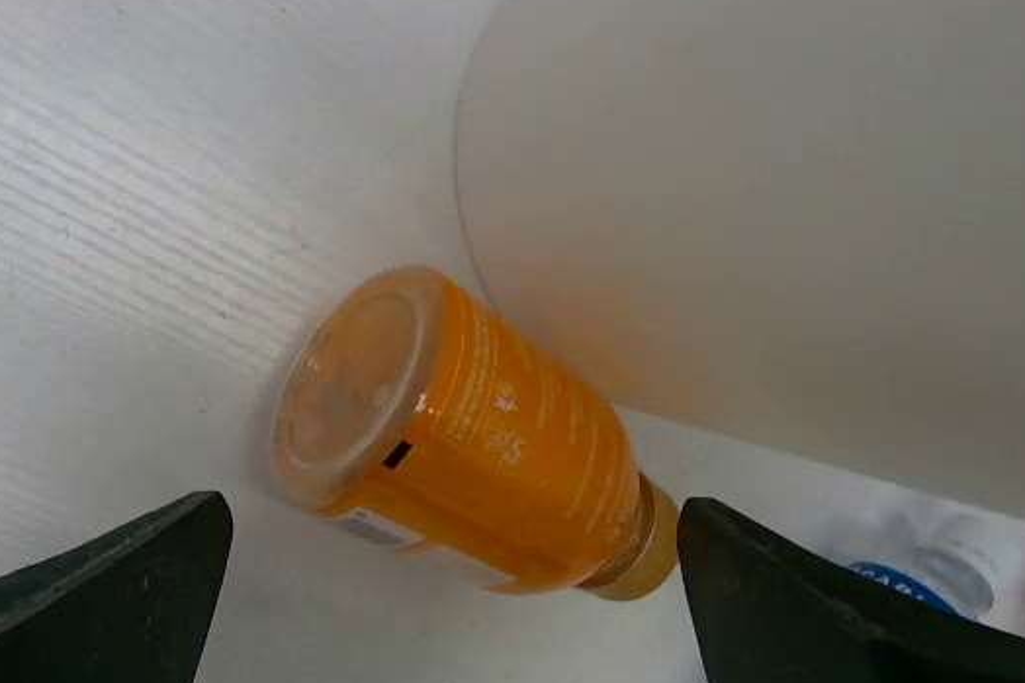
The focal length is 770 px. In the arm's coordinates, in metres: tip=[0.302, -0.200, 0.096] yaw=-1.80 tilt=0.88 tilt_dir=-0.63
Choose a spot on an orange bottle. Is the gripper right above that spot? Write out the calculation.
Orange bottle: at (431, 431)
Spot straight below the gripper: (436, 504)
Offset right in the picture ≈ -0.003 m
Offset up in the picture ≈ 0.016 m
Picture right, in the arm's axes = (cos(yaw), sin(yaw)) = (cos(-1.80), sin(-1.80)) = (-0.227, -0.974)
Picture up, in the arm's axes = (-sin(yaw), cos(yaw)) = (0.974, -0.227)
Move = offset right * picture right + offset up * picture up = -0.003 * (-0.227, -0.974) + 0.016 * (0.974, -0.227) = (0.016, -0.001) m
Goal = tip + move = (0.302, -0.200) + (0.016, -0.001) = (0.318, -0.201) m
Length of the move = sqrt(0.016^2 + (-0.001)^2) = 0.016 m
Lined up (within 0.02 m)? 0.016 < 0.02, so yes
